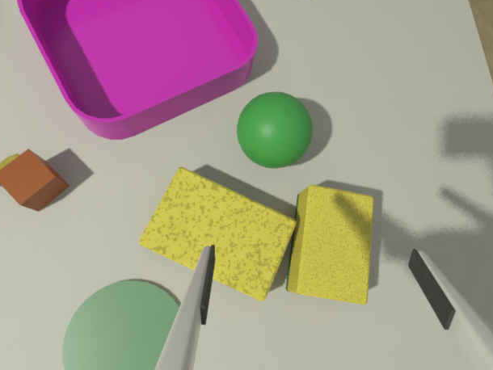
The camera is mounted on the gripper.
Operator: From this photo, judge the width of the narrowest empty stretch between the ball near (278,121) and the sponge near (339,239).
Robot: 24 mm
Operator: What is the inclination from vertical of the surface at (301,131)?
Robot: 53 degrees
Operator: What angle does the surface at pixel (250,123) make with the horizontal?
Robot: 48 degrees
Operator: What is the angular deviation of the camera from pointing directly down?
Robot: 15 degrees
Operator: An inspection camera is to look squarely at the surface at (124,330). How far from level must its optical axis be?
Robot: 90 degrees
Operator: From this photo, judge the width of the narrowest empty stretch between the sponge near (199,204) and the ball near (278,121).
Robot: 31 mm
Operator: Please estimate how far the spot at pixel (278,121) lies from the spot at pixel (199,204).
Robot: 92 mm
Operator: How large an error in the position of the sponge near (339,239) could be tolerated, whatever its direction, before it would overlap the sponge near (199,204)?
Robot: 5 mm
